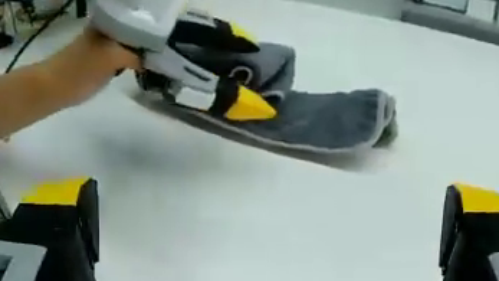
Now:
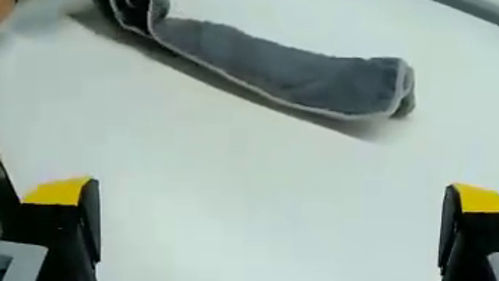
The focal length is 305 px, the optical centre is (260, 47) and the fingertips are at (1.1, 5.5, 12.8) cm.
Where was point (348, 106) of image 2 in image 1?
[331, 141]
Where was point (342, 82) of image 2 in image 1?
[325, 118]
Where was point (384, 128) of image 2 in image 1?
[369, 158]
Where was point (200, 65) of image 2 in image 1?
[189, 111]
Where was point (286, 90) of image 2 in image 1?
[272, 129]
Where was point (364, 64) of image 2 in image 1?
[345, 97]
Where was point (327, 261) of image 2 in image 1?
out of view
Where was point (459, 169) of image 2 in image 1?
[455, 176]
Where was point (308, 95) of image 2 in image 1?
[292, 133]
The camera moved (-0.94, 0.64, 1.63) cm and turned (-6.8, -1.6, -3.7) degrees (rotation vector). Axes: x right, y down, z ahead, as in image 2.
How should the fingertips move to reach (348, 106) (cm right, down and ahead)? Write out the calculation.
In image 1: (331, 141)
Lens distortion: too large to triangulate
Depth by eye ~ 29.1 cm
Right of the camera ~ 8.7 cm
Down from the camera ~ 5.9 cm
From the fingertips = (right, down, depth) - fingertips = (8.7, 5.9, 29.1) - (1.1, 5.5, 12.8) = (7.6, 0.4, 16.3) cm
Between the fingers? no
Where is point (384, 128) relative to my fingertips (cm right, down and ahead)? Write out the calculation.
In image 1: (369, 158)
Lens distortion: large, but it mostly cancels out here
Corrected for the turn = (369, 158) rotated by (6.8, 1.6, 3.7) degrees = (368, 126)
Parallax in x = 368 - 384 = -16 px
Pixels from centre = 368 - 260 = 108 px
Depth = (focal length * move right - pixels from centre * move ahead) / parallax = (305 * (-0.94) - 108 * 1.63) / (-16) = (-286.7 - 176.04) / (-16) = -462.74 / (-16) = 28.9 cm
Right of the camera ~ 12.8 cm
Down from the camera ~ 8.4 cm
From the fingertips = (right, down, depth) - fingertips = (12.8, 8.4, 28.9) - (1.1, 5.5, 12.8) = (11.7, 2.9, 16.1) cm
Between the fingers? no
